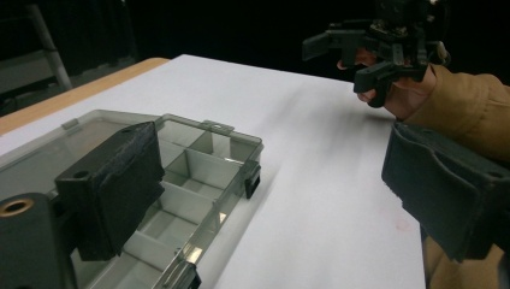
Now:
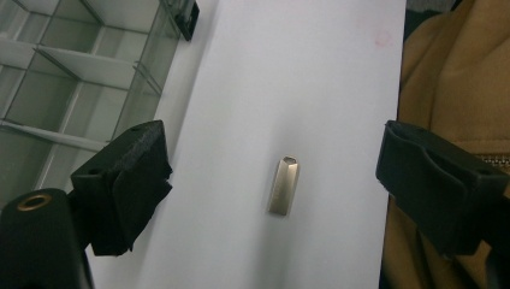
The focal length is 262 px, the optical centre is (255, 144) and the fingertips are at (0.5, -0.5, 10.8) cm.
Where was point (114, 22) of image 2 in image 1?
[199, 177]
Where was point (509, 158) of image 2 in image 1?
out of view
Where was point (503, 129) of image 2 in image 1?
out of view
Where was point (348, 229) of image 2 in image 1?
out of view
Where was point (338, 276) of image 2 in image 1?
out of view
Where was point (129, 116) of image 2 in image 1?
[196, 238]
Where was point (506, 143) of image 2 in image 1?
out of view
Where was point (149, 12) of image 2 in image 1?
[228, 175]
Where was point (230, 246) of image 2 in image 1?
out of view
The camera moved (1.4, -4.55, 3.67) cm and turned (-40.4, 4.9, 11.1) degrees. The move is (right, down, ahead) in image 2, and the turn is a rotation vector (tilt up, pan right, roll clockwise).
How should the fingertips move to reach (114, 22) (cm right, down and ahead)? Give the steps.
Same point in image 1: (199, 177)
Lens distortion: small
Corrected for the turn = (199, 177) rotated by (40.4, -4.9, -11.1) degrees = (151, -12)
Disparity in x = 151 - 114 = 37 px
Pixels from centre = 151 - 255 = -104 px
Depth = (focal length * move right - pixels from centre * move ahead) / disparity = (262 * 1.4 - (-104) * 3.67) / 37 = (366.8 - (-381.68)) / 37 = 748.48 / 37 = 20.2 cm
Right of the camera = (x - centre x) * depth / focal length = (114 - 255) * 20.2 / 262 = -10.9 cm
Down from the camera = (y - centre y) * depth / focal length = (22 - 144) * 20.2 / 262 = -9.4 cm
From the fingertips = (right, down, depth) - fingertips = (-10.9, -9.4, 20.2) - (0.5, -0.5, 10.8) = (-11.4, -8.9, 9.4) cm
Between the fingers? no
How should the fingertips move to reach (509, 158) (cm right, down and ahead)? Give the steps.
Same point in image 1: out of view, so can't triangulate
Depth ≈ 14.1 cm
Right of the camera = (x - centre x) * depth / focal length = (509 - 255) * 14.1 / 262 = 13.7 cm
Down from the camera = (y - centre y) * depth / focal length = (158 - 144) * 14.1 / 262 = 0.8 cm
From the fingertips = (right, down, depth) - fingertips = (13.7, 0.8, 14.1) - (0.5, -0.5, 10.8) = (13.2, 1.3, 3.3) cm
Between the fingers? no
